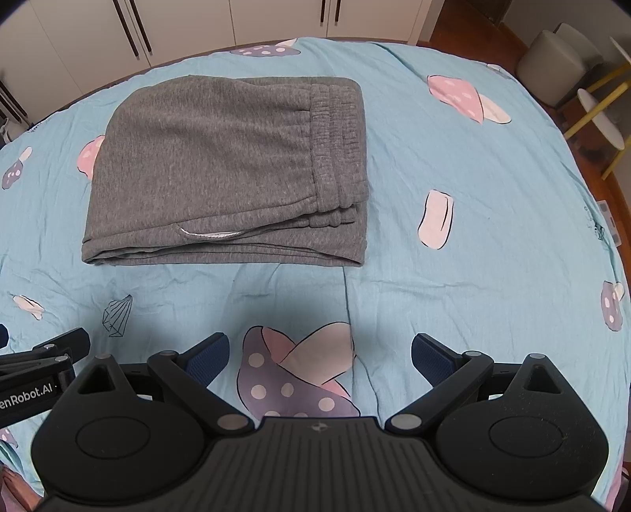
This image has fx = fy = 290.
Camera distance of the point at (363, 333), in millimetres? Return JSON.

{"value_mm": 310}

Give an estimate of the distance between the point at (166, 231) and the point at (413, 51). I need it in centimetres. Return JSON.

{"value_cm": 54.1}

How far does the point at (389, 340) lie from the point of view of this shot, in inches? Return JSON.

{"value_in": 12.2}

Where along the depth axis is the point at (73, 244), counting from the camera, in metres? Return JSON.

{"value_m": 0.318}

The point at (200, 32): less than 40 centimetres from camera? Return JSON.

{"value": false}

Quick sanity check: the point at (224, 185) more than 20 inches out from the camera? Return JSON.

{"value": false}

